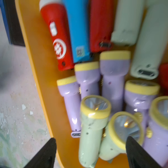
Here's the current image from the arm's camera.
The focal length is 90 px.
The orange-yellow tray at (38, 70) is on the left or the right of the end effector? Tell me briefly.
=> Left, that's it.
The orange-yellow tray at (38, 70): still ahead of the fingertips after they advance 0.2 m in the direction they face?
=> Nope.
